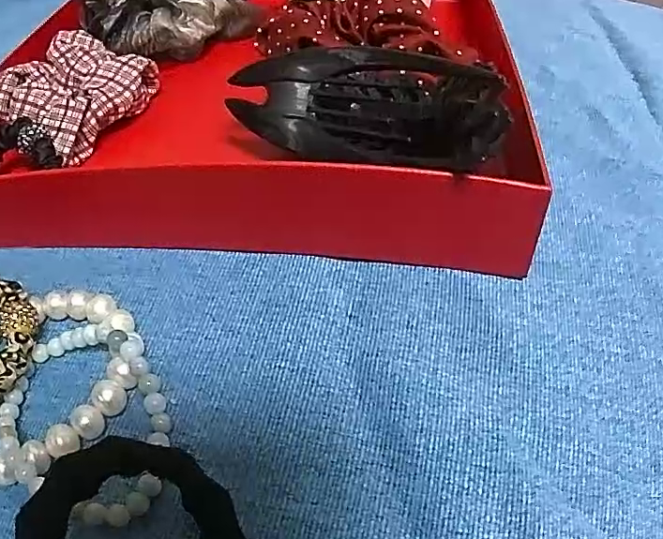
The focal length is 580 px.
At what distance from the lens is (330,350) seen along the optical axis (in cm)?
16.0

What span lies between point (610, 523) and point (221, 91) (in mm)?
231

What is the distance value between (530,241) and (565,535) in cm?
8.2

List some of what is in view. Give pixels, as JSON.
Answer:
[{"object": "black hair tie", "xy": [113, 475]}]

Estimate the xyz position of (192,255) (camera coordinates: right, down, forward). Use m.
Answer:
(-0.045, -0.005, 0.187)

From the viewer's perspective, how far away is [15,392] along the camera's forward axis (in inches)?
5.82

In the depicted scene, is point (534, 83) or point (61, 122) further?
point (534, 83)

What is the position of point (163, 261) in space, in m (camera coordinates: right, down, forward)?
(-0.055, -0.004, 0.186)

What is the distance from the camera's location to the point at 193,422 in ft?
0.471

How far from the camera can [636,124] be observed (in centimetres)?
24.1

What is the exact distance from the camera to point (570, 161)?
220mm

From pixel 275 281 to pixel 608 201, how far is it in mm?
131

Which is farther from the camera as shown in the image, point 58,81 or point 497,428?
point 58,81

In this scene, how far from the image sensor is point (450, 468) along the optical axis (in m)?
0.133

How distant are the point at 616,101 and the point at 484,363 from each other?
7.07 inches

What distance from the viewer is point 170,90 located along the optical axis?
264 mm

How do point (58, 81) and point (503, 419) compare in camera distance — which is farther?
point (58, 81)

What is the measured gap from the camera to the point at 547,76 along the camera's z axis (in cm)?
26.8
